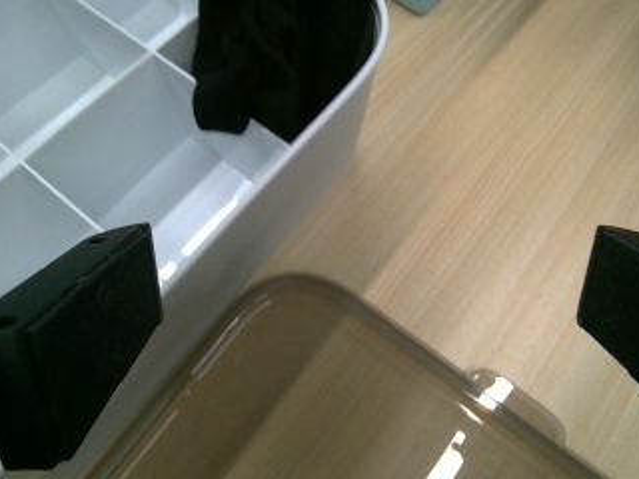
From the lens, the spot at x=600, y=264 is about 83 millimeters away.
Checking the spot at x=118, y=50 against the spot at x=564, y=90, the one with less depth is the spot at x=118, y=50.
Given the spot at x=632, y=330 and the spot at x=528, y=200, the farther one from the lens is the spot at x=528, y=200.
